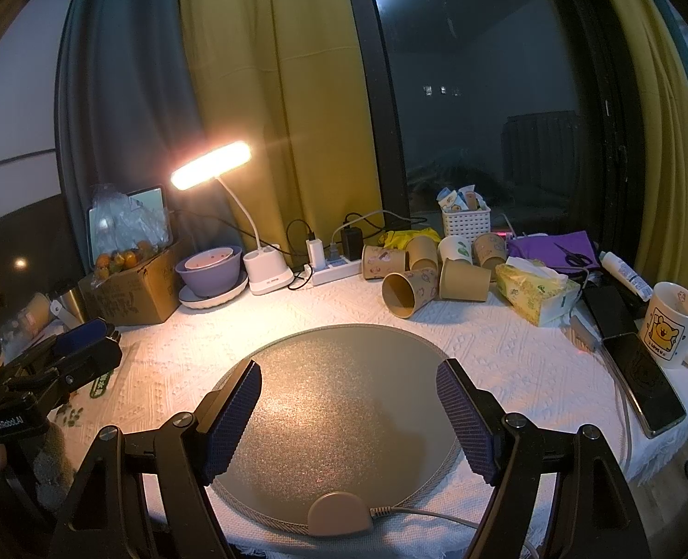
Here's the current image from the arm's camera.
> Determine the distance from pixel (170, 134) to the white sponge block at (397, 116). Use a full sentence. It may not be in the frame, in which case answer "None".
None
> does pixel (127, 292) sit closer to the lens than pixel (431, 206) does
Yes.
> Estimate the distance between the camera and the power strip. Use a full sentence. It may not be in the frame, in which case answer "None".
The distance between the lens and the power strip is 61.6 cm.
> Distance of pixel (357, 94) from the lens? Use a full sentence.
Along the camera's viewing axis, pixel (357, 94) is 57.3 cm out.
> Of the plate and pixel (327, 446), is the latter farther from the camera? It may not be in the frame, in which case answer "None".
No.
> What is the distance between the camera and the mat at (334, 399)? Use a full sentence. It may not be in the frame, in which case answer "None".
The camera is separated from the mat at (334, 399) by 30.7 cm.
> Point to the lit desk lamp, then give the depth in centimeters. It may not be in the frame, in which case answer "None".
(212, 165), 46.5 cm
